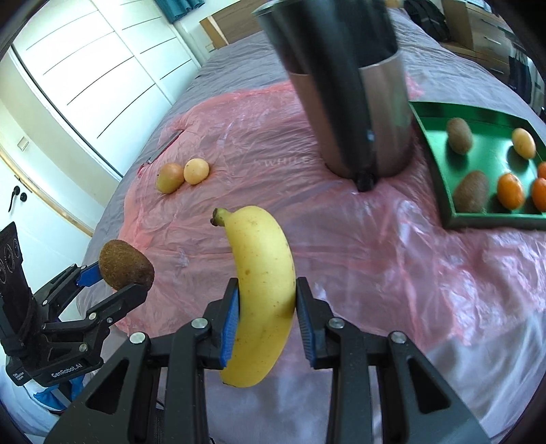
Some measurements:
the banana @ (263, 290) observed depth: 4 in
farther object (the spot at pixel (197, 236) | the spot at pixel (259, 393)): The spot at pixel (197, 236)
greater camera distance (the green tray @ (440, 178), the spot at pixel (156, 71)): The spot at pixel (156, 71)
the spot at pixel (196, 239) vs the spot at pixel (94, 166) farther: The spot at pixel (94, 166)
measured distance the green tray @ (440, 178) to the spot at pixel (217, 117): 20 in
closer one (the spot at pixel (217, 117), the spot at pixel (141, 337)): The spot at pixel (141, 337)
